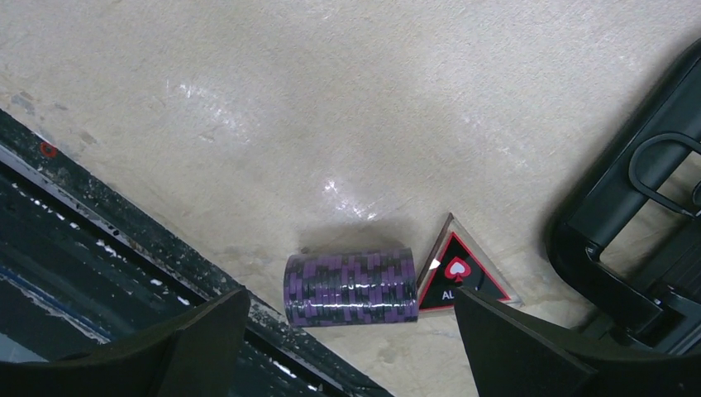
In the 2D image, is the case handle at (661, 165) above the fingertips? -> Yes.
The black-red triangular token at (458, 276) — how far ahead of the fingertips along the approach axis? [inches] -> About 1.5in.
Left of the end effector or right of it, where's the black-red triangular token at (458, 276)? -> For the black-red triangular token at (458, 276), it's right.
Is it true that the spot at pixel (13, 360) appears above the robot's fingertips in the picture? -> No.
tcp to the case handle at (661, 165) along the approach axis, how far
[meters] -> Close to 0.044m.
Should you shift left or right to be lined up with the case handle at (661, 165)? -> right
